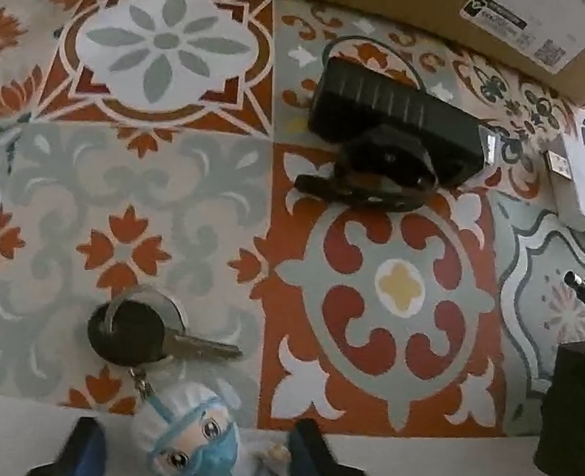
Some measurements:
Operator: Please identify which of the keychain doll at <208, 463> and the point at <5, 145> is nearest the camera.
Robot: The keychain doll at <208, 463>
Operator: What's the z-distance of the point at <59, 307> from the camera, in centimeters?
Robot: 12.2 centimeters
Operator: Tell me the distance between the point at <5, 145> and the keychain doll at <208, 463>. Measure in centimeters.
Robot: 13.3 centimeters
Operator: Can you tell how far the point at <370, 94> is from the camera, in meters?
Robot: 0.150 meters
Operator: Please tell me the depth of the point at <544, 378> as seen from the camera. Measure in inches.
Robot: 6.2 inches
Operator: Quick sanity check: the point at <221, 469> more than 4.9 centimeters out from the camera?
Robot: Yes
